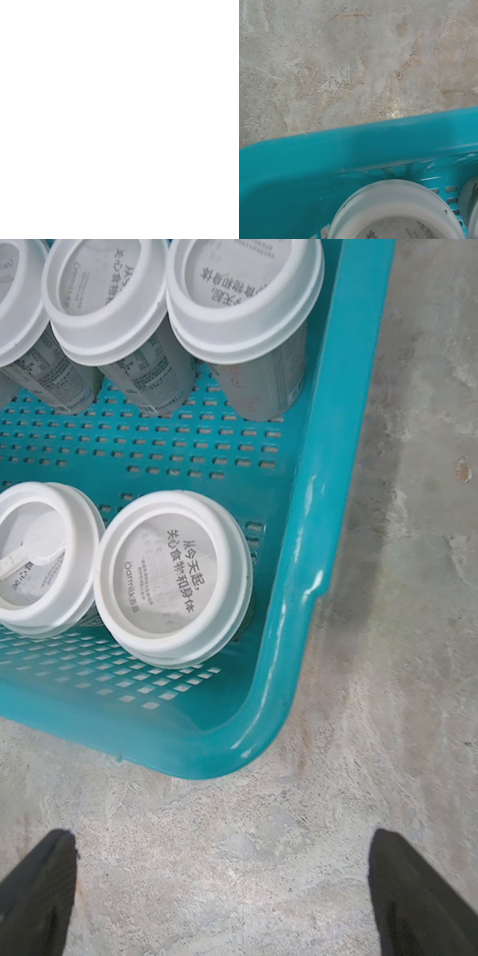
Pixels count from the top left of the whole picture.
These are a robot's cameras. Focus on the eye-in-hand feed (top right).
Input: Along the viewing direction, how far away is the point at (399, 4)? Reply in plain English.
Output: Estimated at 17.1 centimeters.
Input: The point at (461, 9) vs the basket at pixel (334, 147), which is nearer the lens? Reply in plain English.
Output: It's the basket at pixel (334, 147).
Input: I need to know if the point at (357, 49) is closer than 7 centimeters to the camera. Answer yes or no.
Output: No.
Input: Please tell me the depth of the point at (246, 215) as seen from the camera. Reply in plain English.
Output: I'd say 8.2 centimeters.
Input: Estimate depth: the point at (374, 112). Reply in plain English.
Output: I'd estimate 17.0 centimeters.
